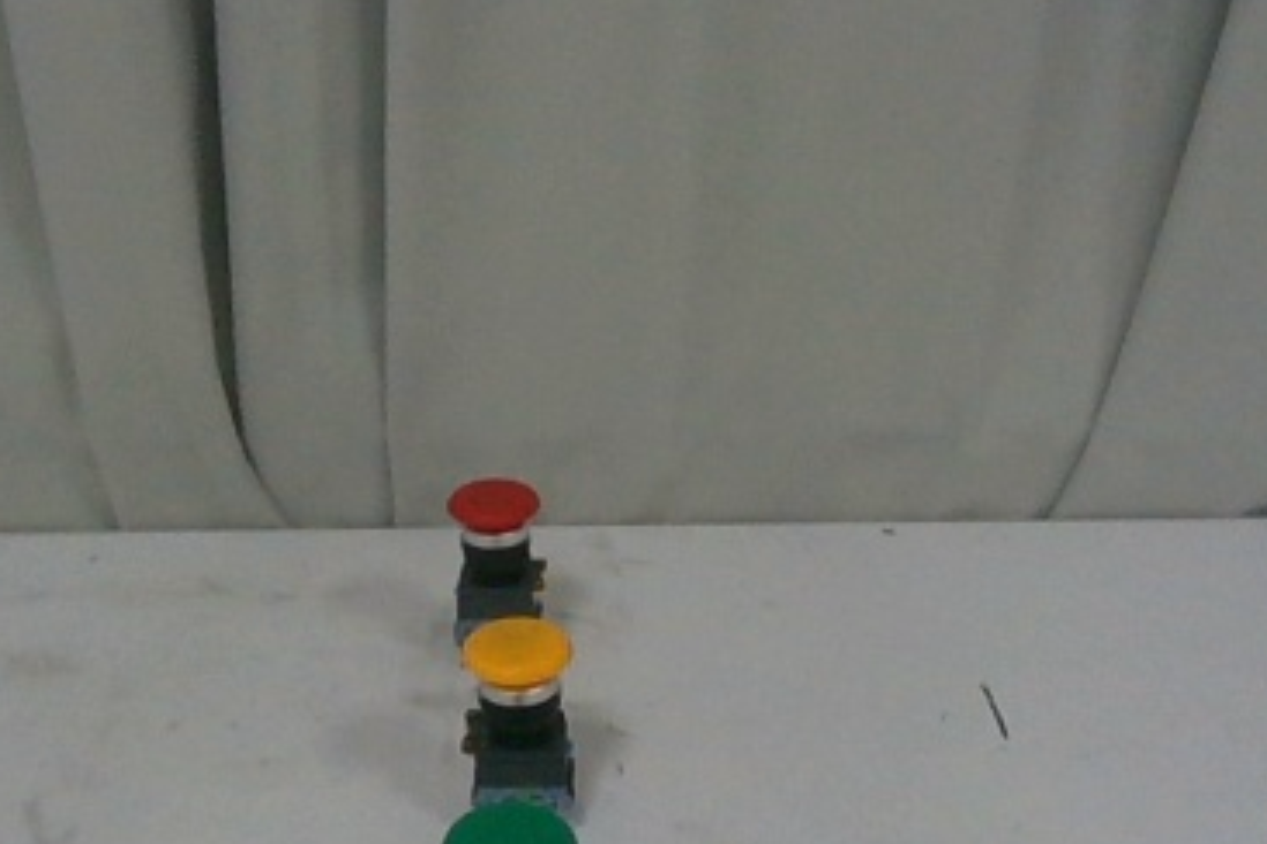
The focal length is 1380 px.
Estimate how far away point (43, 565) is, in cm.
69.0
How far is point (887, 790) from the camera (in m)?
0.526
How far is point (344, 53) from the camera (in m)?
0.566
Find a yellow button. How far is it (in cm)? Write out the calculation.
Location: (510, 655)
Edge pixels: (465, 655), (569, 655)
Span in pixels = 569 − 465 = 104 px
True span ≈ 3.5 cm
Distance = focal length × true span / span in pixels = 1380 × 3.5 / 104 = 46.4 cm
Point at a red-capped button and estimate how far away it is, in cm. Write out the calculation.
Location: (486, 506)
Edge pixels: (448, 506), (538, 506)
Span in pixels = 538 − 448 = 90 px
True span ≈ 3.7 cm
Distance = focal length × true span / span in pixels = 1380 × 3.7 / 90 = 56.7 cm
